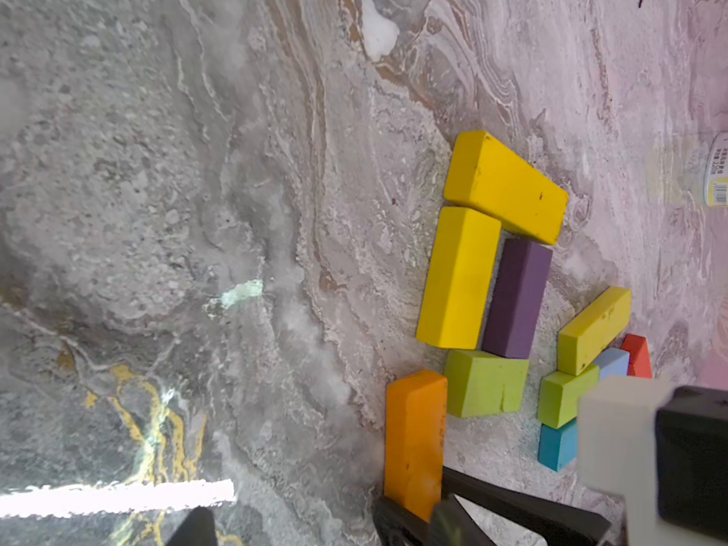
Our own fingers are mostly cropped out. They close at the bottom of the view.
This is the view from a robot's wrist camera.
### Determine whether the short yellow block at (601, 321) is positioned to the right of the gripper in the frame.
Yes

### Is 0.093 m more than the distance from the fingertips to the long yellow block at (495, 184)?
No

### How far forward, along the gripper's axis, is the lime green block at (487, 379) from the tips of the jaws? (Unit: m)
0.117

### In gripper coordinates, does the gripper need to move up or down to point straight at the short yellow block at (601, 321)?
down

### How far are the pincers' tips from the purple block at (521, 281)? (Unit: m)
0.180

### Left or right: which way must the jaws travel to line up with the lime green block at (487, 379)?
right

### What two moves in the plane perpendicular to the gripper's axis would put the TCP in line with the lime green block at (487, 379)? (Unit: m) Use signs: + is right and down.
(0.086, 0.056)

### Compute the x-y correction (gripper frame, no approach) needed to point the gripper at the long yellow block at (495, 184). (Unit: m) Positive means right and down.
(0.080, -0.036)

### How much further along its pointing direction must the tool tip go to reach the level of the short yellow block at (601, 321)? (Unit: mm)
202

